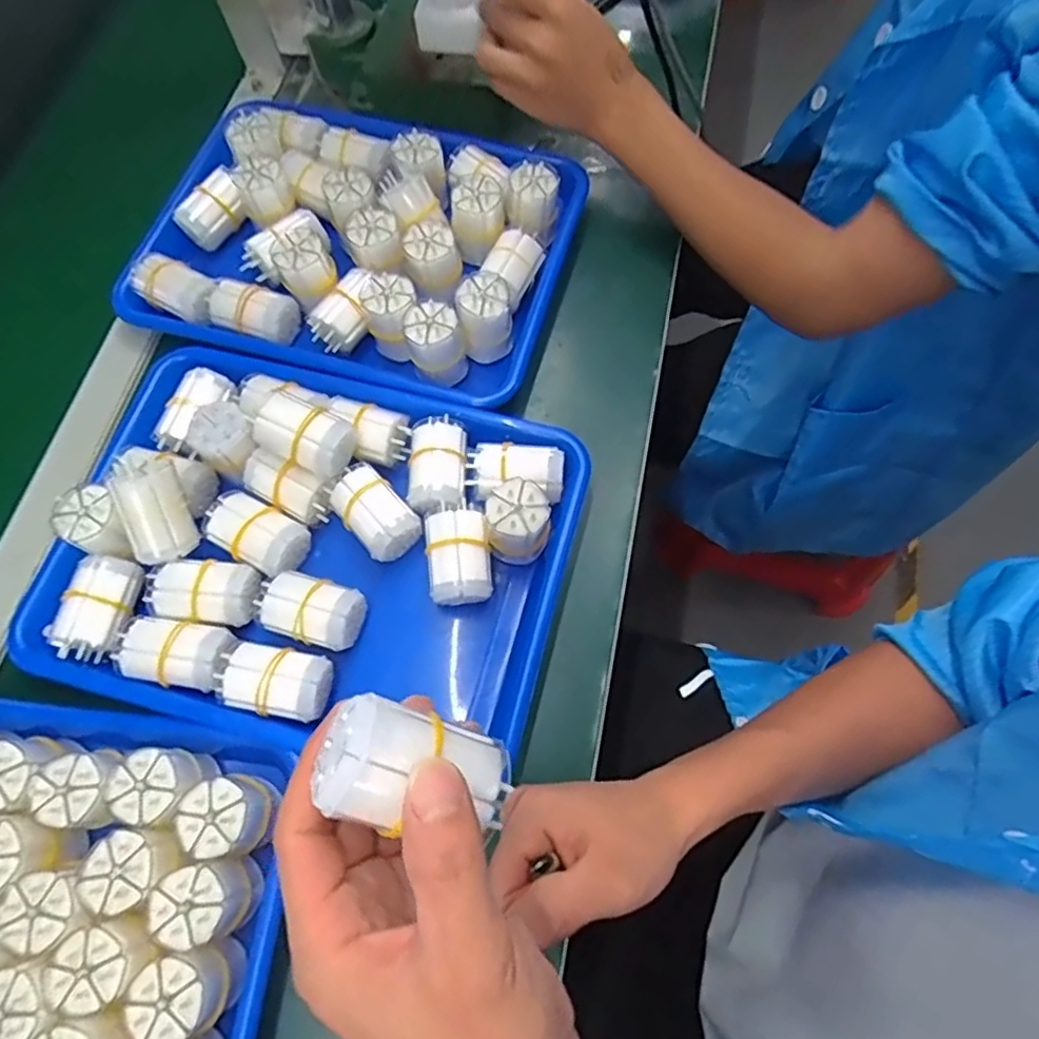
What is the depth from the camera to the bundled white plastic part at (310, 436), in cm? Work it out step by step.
Edges: (259, 409), (352, 458)
Actual span across the line of sight ≈ 6.9 cm
Apparent span = sqrt((352 - 259)^2 + (458 - 409)^2) = 105 px
Focal length ≈ 660 px
Distance = focal length * actual span / apparent span = 660 * 6.9 / 105 = 43.4 cm
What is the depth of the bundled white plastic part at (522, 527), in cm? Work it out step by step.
Edges: (518, 478), (518, 565)
Actual span across the line of sight ≈ 5.6 cm
Apparent span = 565 - 478 = 87 px
Distance = focal length * actual span / apparent span = 660 * 5.6 / 87 = 42.5 cm
